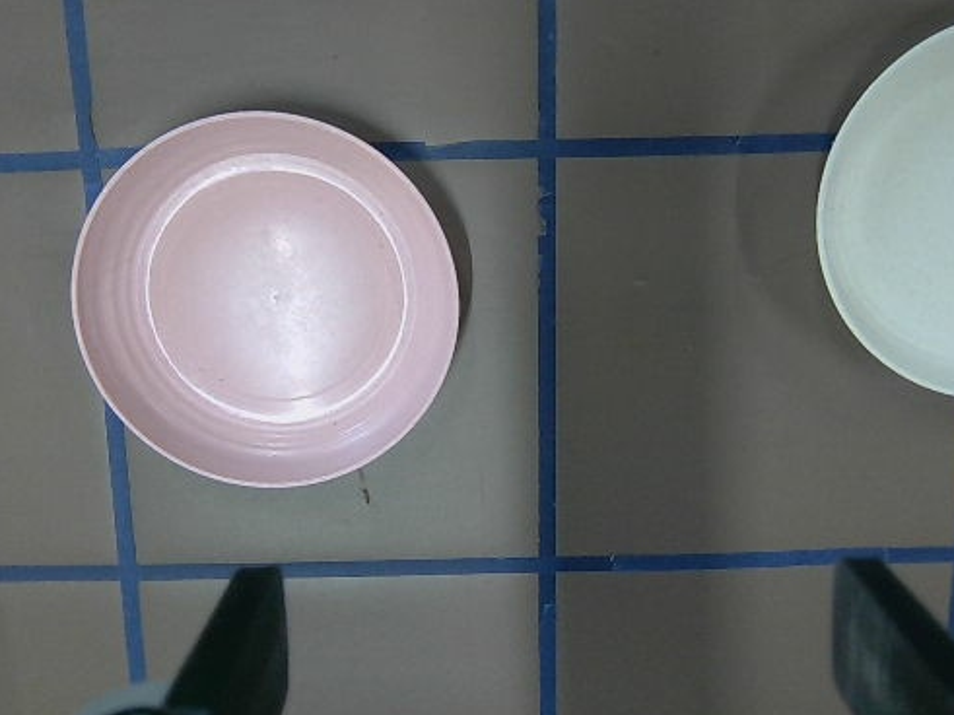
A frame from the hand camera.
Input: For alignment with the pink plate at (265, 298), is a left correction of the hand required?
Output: Yes.
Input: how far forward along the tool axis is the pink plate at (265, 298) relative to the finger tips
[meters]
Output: Around 0.336 m.
